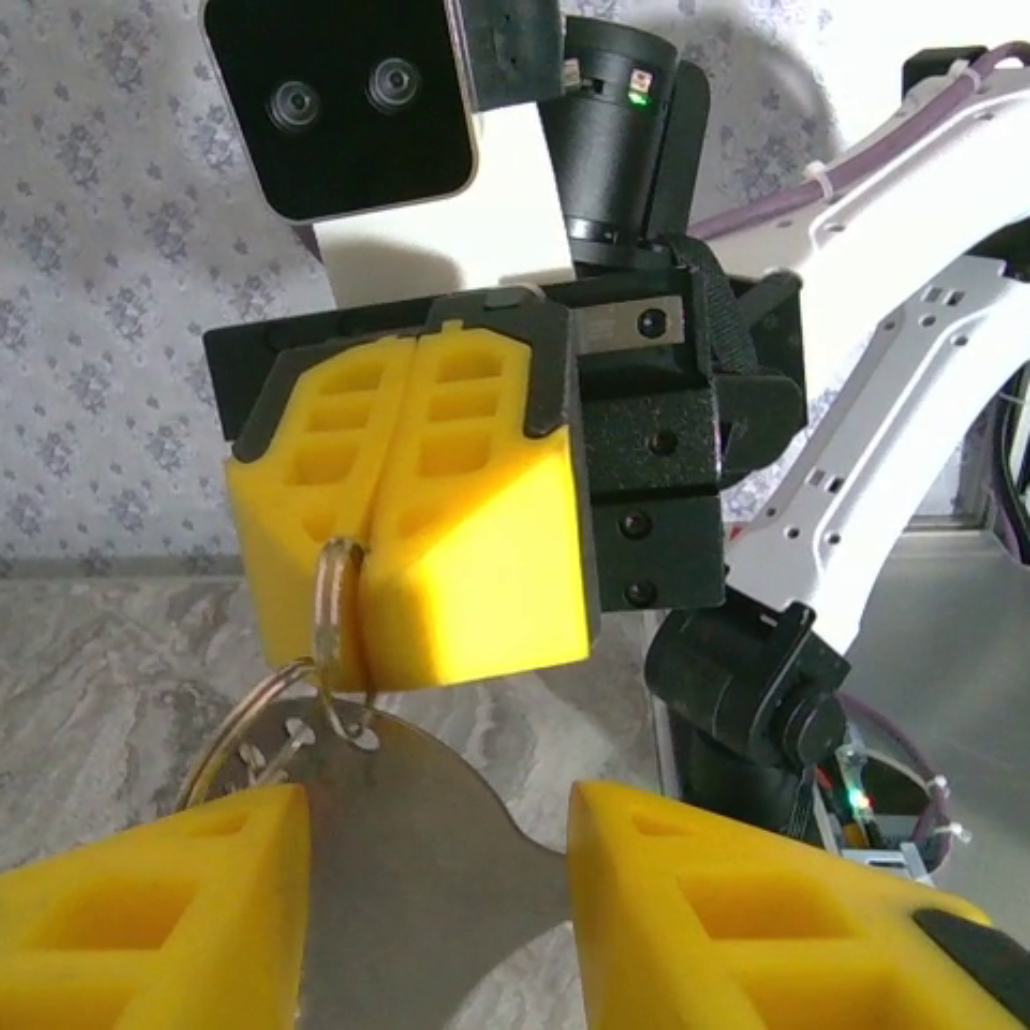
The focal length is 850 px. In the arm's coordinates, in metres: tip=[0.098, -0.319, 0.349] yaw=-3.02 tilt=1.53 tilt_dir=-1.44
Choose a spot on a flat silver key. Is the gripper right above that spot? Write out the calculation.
Flat silver key: pixel (402, 786)
Where the gripper would land: below the image
Offset right in the image ≈ -0.004 m
Offset up in the image ≈ 0.010 m
Image right, in the arm's axes = (cos(yaw), sin(yaw)) = (cos(-3.02), sin(-3.02)) = (-0.993, -0.121)
Image up, in the arm's axes = (-sin(yaw), cos(yaw)) = (0.121, -0.993)
Move = offset right · image right + offset up · image up = -0.004 · (-0.993, -0.121) + 0.010 · (0.121, -0.993) = (0.005, -0.009) m
New position = tip + move = (0.098, -0.319) + (0.005, -0.009) = (0.103, -0.328) m
Length of the move = √(0.005² + (-0.009)²) = 0.010 m
Lined up (within 0.02 m)? 0.010 < 0.02, so yes
